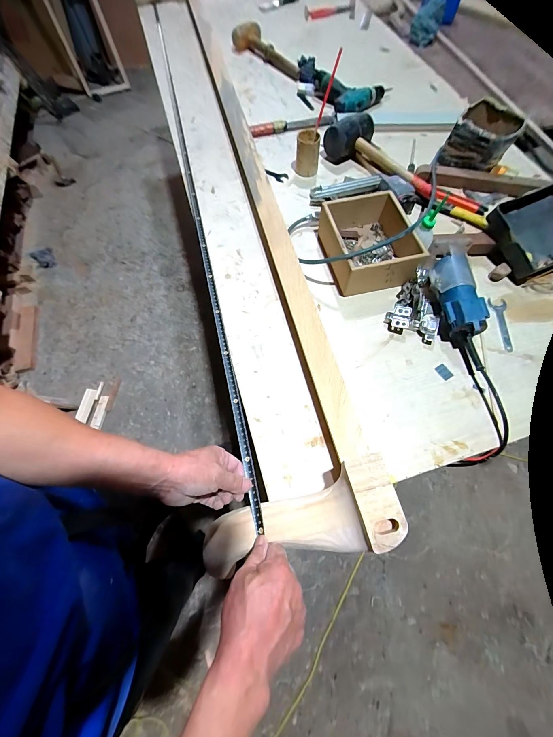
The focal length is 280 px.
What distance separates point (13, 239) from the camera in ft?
5.29

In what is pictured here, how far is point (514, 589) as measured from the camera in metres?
1.02

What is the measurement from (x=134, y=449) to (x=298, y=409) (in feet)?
0.94

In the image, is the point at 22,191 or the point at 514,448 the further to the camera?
the point at 22,191

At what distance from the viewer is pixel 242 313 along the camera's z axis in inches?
24.40

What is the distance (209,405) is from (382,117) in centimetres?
122.2

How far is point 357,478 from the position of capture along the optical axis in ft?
1.22

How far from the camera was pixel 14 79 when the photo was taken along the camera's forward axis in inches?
62.93

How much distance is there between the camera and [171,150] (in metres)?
1.82

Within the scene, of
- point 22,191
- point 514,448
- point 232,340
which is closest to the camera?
point 232,340

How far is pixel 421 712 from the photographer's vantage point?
92.2 cm

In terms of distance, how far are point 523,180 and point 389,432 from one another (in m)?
0.84

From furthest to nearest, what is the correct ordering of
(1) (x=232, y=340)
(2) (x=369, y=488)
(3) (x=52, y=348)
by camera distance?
1. (3) (x=52, y=348)
2. (1) (x=232, y=340)
3. (2) (x=369, y=488)

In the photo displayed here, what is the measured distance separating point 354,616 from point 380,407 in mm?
943

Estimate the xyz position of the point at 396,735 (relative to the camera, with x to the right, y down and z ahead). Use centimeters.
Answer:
(37.8, 116.1, 89.2)

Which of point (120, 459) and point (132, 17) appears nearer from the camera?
point (120, 459)

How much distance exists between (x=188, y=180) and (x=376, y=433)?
2.571ft

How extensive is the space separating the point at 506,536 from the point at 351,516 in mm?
1149

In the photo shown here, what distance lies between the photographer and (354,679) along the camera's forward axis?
3.058 feet

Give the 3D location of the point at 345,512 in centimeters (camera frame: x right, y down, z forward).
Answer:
(9.3, 19.5, 38.1)

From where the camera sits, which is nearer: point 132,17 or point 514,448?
point 514,448

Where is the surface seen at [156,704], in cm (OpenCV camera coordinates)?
(-39.9, 111.1, 93.3)

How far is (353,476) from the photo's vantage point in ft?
1.22
